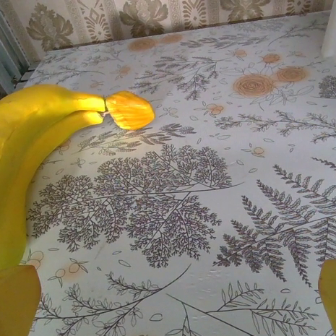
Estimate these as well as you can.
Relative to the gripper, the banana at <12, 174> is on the left.
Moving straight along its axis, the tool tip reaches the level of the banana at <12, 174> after 4.1 in.
